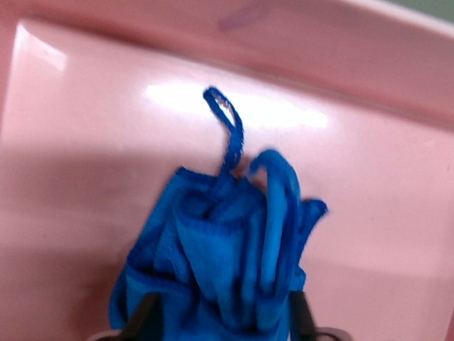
the pink rectangular bin located at <402, 113> L/R of the jaws: right
vertical error from the gripper's centerline to the pink rectangular bin located at <402, 113>, wrist view: 9.3 cm up
the pink rectangular bin located at <402, 113> forward offset from the gripper tips along the gripper's axis: 6.5 cm
